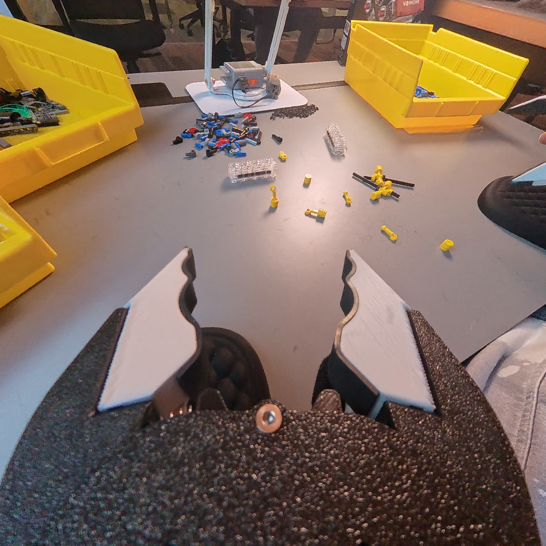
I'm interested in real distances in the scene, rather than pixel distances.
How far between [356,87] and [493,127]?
1.001ft

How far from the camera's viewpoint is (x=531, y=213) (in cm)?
29.2

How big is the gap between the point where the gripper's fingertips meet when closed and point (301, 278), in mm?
91

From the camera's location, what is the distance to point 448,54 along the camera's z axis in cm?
50.8

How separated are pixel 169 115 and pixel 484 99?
57.4 cm

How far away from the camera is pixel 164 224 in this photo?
264 mm

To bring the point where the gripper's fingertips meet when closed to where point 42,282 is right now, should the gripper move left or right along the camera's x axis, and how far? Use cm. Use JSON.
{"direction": "left", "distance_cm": 21.3}

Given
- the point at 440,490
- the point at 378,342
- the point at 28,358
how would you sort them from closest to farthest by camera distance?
the point at 440,490 < the point at 378,342 < the point at 28,358

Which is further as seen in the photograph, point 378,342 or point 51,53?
point 51,53

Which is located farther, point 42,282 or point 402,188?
point 402,188

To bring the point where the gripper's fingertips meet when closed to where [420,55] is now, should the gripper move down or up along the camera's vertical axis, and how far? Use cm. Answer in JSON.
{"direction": "up", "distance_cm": 53.1}

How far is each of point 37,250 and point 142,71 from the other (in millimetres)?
3133

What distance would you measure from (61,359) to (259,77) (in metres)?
0.567

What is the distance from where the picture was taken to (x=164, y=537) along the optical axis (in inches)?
1.46

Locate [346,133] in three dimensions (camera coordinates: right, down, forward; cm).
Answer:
(13.7, -25.9, 42.6)

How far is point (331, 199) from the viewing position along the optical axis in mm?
313

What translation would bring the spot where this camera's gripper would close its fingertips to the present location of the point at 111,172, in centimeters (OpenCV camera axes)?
(-21.9, -12.1, 15.7)

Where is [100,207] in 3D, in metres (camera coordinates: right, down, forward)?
(-0.205, -0.077, 0.271)

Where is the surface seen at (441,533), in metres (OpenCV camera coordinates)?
(0.028, 0.043, 0.038)

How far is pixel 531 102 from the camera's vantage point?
0.242 m

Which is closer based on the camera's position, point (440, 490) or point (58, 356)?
point (440, 490)

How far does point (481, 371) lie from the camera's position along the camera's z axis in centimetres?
18.6

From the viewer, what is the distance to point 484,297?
0.239 meters

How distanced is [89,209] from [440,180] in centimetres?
49.1

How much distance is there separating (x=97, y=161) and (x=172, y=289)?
1.128 ft

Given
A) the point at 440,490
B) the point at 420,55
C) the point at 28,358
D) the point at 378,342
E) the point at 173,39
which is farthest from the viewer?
the point at 173,39

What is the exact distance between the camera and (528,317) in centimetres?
23.2
